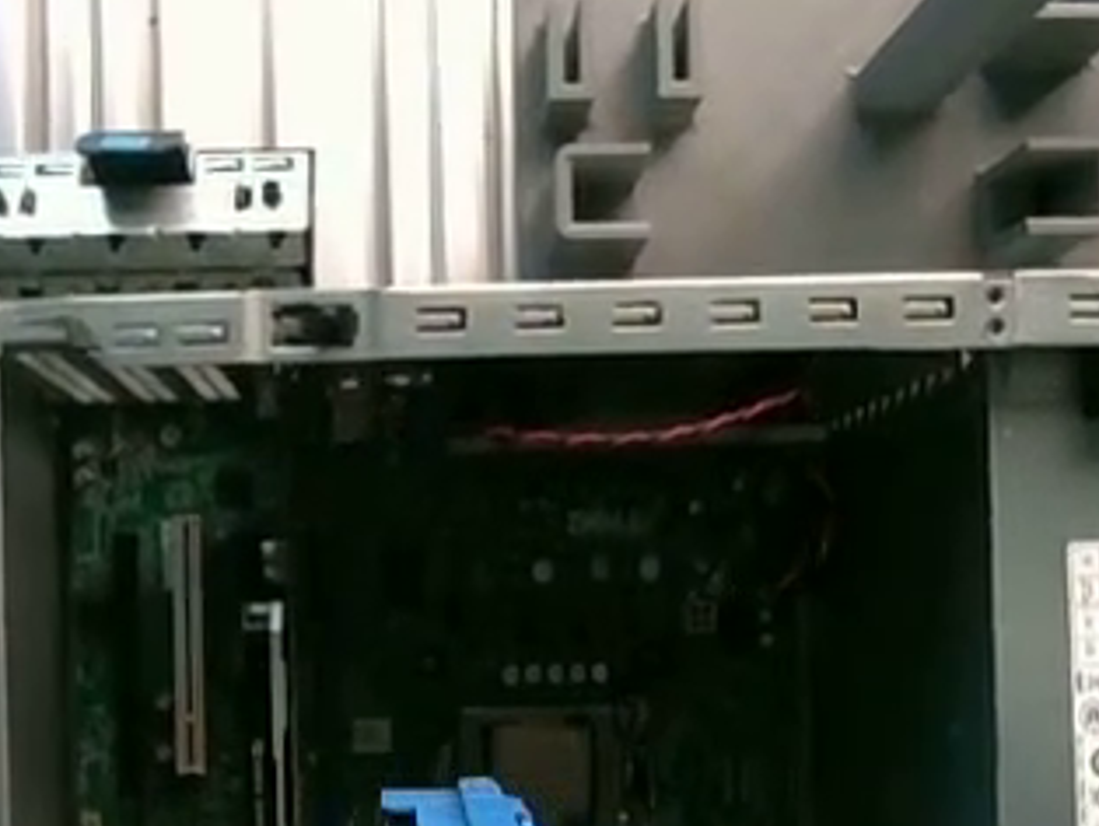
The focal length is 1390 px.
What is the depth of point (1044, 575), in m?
0.33
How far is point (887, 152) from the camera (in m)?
0.48
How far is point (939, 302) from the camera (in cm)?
31.0
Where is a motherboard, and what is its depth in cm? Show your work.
Location: (383, 596)
Edges: (74, 777), (805, 765)
Size in the image = √((805 − 74)² + (777 − 765)²) = 731 px
Real size ≈ 24.7 cm
Depth = focal length × real size ÷ size in the image = 1390 × 24.7 ÷ 731 = 47.0 cm
